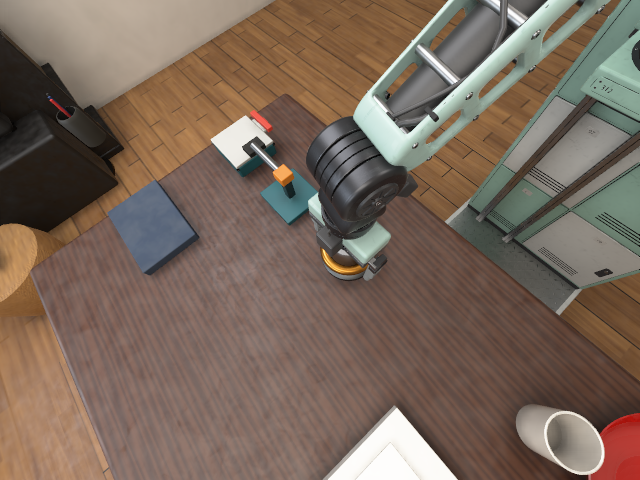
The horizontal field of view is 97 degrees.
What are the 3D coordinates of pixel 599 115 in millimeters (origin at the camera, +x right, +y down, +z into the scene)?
(711, -317, 722)

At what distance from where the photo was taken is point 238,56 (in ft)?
7.19

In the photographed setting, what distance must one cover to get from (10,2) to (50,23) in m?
0.17

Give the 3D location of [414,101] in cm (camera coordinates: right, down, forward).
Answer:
(7.2, -10.6, 21.7)

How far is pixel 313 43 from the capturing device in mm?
2161

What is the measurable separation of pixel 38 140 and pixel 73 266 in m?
1.10

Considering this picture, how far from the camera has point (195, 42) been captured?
2242 millimetres

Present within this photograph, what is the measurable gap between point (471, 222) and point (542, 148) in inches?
20.00

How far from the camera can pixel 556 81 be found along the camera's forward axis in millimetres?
1792

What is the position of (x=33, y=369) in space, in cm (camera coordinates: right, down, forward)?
(-144.1, 65.1, 142.7)

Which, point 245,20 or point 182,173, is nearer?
point 182,173

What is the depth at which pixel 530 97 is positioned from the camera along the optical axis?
69.49 inches

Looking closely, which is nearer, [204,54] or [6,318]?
[6,318]

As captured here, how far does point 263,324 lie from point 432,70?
1.978ft

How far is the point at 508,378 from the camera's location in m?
0.58

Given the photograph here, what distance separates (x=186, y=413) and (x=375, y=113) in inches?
27.48

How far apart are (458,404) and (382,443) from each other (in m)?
0.17

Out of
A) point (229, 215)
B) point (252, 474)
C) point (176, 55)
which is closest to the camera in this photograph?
point (252, 474)

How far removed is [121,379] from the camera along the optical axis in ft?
2.14

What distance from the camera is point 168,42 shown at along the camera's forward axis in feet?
6.97

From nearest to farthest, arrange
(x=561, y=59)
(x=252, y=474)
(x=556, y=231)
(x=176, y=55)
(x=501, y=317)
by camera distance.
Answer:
(x=252, y=474) < (x=501, y=317) < (x=556, y=231) < (x=561, y=59) < (x=176, y=55)

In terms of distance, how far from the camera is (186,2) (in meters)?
2.03
